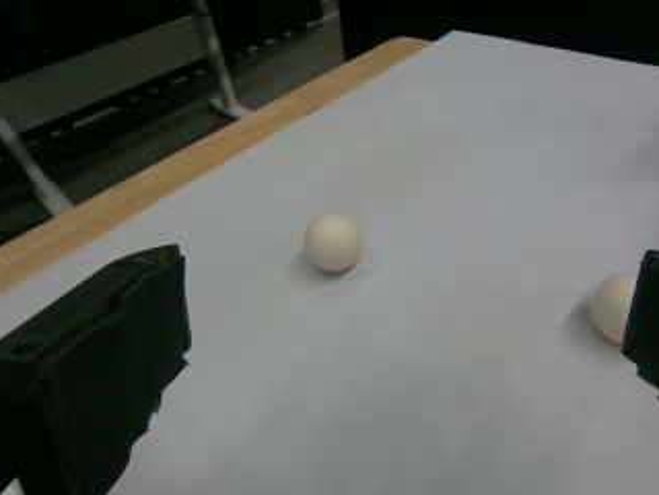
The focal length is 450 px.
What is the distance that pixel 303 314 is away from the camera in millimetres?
291

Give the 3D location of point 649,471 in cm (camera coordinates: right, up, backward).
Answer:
(14.7, -10.3, -19.2)

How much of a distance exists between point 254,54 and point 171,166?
2.197 meters

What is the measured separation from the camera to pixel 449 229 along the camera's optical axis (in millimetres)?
327

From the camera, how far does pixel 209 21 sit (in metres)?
1.685

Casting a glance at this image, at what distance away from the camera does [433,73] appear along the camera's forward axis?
529 mm

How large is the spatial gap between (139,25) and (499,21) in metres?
1.483

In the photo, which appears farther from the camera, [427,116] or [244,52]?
[244,52]

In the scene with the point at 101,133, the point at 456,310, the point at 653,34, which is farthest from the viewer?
the point at 101,133

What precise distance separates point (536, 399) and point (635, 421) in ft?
0.154

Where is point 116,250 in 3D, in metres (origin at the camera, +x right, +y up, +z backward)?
(-0.167, -0.003, -0.366)

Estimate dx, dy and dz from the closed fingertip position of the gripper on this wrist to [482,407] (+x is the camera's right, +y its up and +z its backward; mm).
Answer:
(62, -76, -115)

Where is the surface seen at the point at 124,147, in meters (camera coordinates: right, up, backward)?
(-0.828, 0.406, -1.883)

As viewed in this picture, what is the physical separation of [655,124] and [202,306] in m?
0.421

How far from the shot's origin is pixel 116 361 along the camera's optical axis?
0.226 feet

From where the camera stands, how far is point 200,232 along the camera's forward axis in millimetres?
368

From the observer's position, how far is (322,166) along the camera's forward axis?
0.414 metres

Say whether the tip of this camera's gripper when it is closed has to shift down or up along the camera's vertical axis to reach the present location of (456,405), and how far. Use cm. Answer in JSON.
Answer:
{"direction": "down", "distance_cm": 7.5}

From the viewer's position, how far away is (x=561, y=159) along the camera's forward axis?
1.213 feet

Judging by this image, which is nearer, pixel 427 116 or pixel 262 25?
pixel 427 116

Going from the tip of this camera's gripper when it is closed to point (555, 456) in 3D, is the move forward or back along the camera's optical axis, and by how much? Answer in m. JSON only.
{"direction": "forward", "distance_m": 0.092}

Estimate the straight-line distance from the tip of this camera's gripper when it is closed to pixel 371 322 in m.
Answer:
0.169

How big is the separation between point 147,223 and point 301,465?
0.822ft

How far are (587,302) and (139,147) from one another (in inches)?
74.84

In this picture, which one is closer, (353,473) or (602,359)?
(353,473)

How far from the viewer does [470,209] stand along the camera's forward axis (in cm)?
34.2

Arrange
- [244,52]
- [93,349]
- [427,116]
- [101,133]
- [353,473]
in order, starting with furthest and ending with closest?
[244,52] > [101,133] > [427,116] > [353,473] > [93,349]
